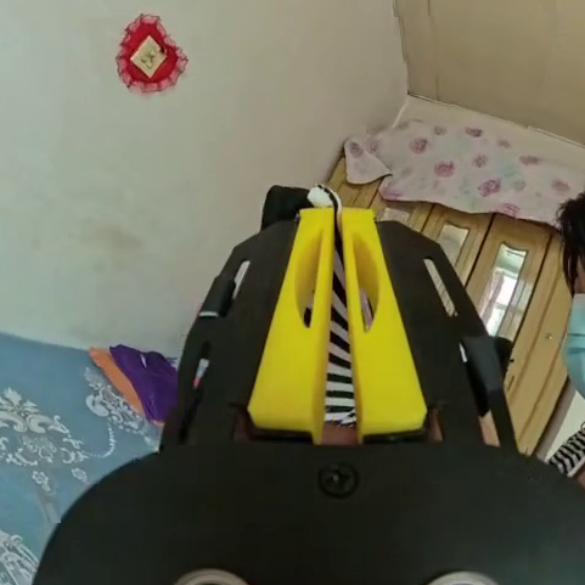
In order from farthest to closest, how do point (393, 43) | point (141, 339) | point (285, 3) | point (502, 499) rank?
point (393, 43) > point (141, 339) > point (285, 3) > point (502, 499)

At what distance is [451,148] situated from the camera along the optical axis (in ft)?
9.052

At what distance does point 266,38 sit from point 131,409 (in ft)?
7.470

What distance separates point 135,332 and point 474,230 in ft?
8.993

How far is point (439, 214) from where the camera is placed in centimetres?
276.0

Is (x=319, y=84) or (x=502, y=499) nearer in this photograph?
(x=502, y=499)

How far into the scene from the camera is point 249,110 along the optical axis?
6.581 feet

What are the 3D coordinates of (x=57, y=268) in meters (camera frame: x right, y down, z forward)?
(-1.190, -0.068, 1.526)

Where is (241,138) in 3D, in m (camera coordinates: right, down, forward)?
(-0.358, -1.000, 2.089)

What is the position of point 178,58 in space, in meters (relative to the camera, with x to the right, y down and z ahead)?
(-0.629, -1.150, 1.433)

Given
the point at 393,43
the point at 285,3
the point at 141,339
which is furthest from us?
the point at 393,43

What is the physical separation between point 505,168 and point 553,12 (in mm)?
1460

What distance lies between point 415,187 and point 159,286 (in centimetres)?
221.4

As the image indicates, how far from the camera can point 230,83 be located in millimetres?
1770

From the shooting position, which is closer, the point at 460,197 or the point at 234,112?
the point at 234,112

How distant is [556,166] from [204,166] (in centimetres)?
291.3

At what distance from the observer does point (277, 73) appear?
6.567ft

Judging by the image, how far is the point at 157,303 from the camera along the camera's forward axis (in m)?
2.221

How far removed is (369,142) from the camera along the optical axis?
124.86 inches

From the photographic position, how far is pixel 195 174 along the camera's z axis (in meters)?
1.956

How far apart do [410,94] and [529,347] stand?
319.5 cm

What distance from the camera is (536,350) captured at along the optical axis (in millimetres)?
2291

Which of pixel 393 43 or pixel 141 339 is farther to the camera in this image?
pixel 393 43
